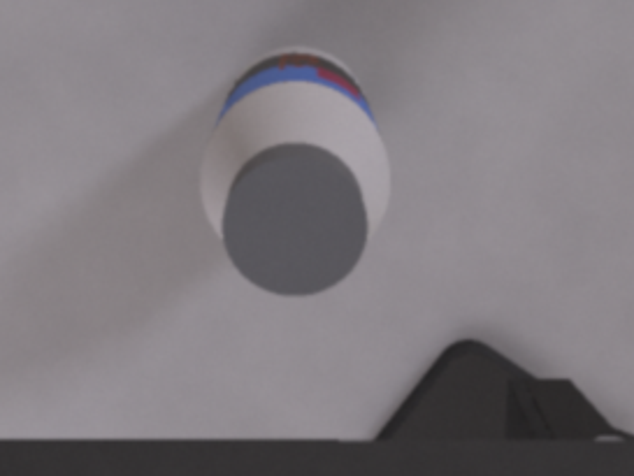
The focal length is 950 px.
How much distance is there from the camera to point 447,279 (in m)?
0.320

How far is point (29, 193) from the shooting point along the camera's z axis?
0.308 m

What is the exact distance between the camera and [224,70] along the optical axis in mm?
296

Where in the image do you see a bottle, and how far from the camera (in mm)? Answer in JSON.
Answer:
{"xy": [296, 172], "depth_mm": 191}

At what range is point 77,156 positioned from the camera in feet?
0.997

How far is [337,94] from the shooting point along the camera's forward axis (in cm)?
22.8

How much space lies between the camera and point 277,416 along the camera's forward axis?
33.5cm

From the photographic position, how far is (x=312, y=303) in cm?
32.2

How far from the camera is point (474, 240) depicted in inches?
12.43

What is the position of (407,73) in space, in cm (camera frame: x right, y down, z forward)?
(2.9, -5.3, 29.7)

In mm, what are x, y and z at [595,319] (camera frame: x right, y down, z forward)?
(94, 27, 326)
